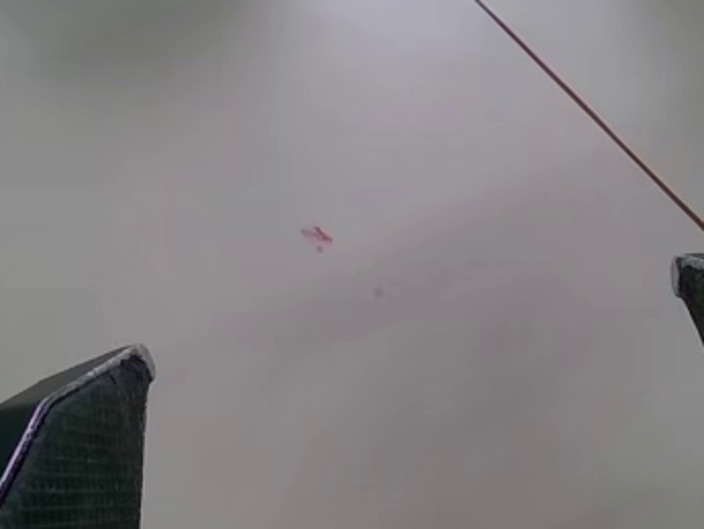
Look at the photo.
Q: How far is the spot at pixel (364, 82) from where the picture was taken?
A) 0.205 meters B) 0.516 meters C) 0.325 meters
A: C
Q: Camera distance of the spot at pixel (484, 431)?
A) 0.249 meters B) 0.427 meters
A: A
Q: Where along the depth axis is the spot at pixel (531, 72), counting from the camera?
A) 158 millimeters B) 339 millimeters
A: B
